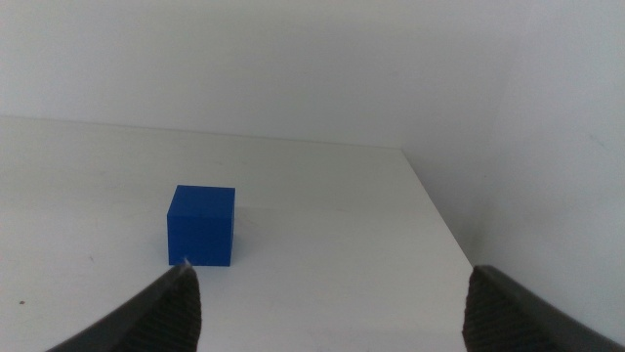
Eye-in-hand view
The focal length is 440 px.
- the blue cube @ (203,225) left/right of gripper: Left.
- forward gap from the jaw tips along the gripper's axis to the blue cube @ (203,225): 0.23 m.
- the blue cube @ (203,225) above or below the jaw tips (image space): Above.
